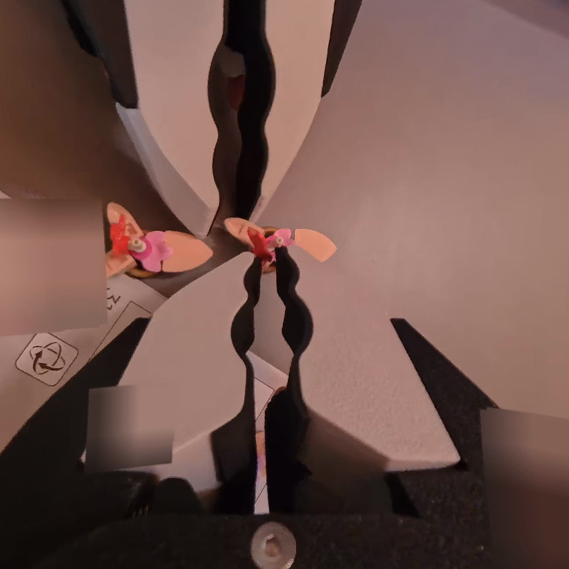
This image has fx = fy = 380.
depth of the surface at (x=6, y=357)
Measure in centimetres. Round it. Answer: It's about 13 centimetres away.
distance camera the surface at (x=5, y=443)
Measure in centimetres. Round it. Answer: Estimated at 13 centimetres.
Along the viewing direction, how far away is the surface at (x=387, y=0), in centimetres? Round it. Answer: That's 19 centimetres.
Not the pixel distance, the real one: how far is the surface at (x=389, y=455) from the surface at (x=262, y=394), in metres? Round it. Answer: Approximately 0.10 metres.
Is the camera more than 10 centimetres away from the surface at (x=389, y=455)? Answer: no
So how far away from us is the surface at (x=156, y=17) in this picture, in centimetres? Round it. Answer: It's roughly 9 centimetres from the lens.
